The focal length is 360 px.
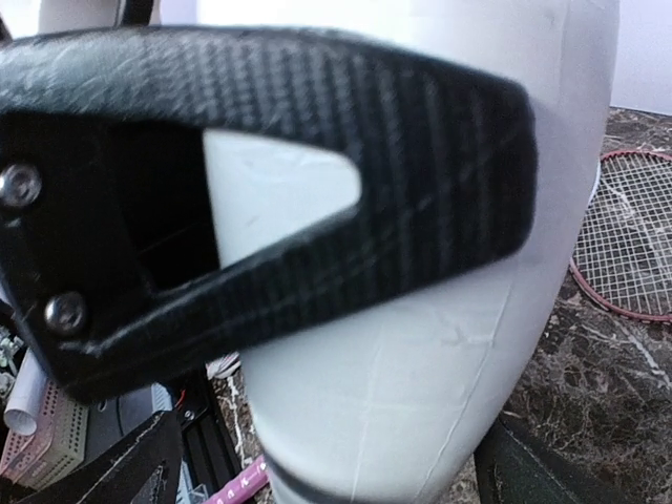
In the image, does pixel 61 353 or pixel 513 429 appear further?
pixel 513 429

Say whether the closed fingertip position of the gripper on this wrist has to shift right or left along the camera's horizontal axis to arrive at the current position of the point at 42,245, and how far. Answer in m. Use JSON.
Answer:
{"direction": "left", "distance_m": 0.045}

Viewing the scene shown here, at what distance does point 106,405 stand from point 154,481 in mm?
697

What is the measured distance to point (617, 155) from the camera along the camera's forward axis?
336 millimetres

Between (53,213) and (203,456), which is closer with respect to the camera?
(53,213)

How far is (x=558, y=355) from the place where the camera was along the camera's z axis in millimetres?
252

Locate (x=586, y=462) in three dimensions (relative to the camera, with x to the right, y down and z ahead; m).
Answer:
(0.188, 0.151, 0.182)

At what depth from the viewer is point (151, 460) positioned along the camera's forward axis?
0.076 m

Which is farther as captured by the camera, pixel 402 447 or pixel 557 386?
pixel 557 386

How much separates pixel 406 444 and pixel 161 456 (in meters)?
0.066

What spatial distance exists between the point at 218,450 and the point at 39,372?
459 mm

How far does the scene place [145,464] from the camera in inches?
2.85

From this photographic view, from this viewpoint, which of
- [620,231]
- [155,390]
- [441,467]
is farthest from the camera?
[155,390]

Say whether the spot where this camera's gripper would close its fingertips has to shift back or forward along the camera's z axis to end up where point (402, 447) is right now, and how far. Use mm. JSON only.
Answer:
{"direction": "back", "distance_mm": 31}

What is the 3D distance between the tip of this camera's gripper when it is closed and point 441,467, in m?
0.036

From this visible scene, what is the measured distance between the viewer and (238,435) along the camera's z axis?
0.383 meters

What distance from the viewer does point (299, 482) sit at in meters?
0.078

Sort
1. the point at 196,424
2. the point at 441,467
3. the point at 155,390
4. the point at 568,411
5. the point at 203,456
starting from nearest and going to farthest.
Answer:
the point at 441,467, the point at 568,411, the point at 203,456, the point at 196,424, the point at 155,390

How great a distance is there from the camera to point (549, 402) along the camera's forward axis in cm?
23.1

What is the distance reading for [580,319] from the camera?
0.259 metres

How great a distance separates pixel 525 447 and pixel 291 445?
2.13 inches

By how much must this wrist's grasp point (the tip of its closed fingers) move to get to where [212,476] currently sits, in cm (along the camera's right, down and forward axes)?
(-13.4, 21.1, 26.1)

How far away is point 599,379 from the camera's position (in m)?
0.216

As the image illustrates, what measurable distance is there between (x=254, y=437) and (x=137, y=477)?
341 millimetres

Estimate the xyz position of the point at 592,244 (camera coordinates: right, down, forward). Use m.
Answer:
(0.268, -0.009, 0.294)

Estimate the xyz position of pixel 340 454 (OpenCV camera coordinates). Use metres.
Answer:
(0.003, 0.041, 0.066)

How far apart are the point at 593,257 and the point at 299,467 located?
0.343m
